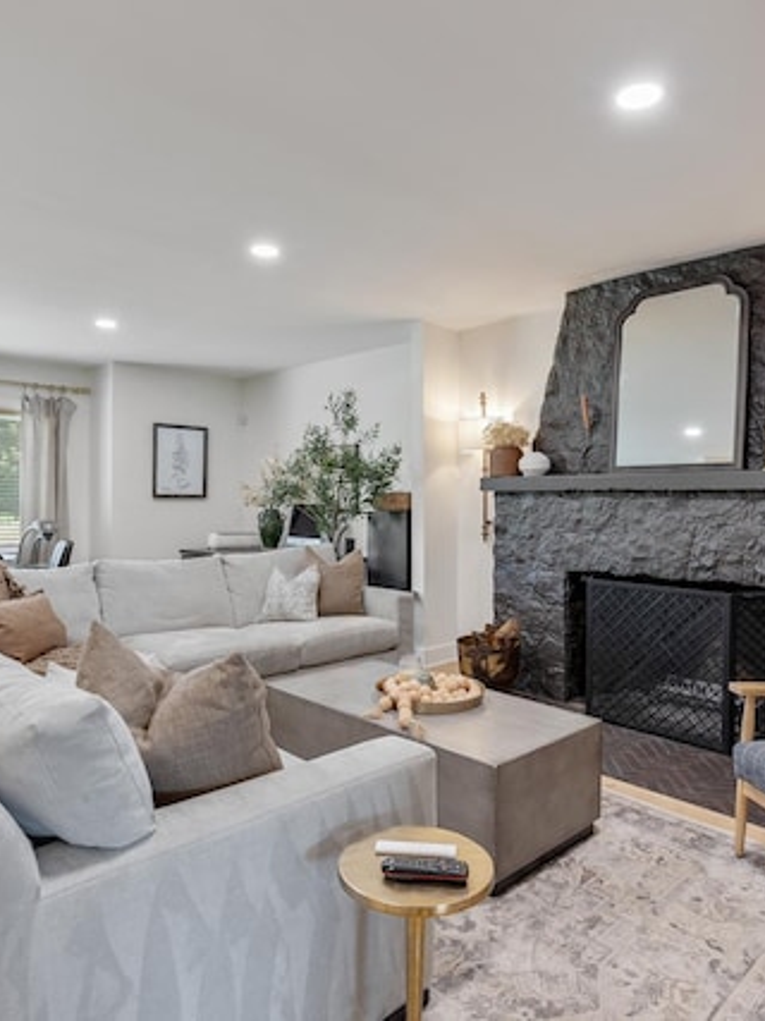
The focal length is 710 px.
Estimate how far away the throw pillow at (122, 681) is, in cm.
167.7
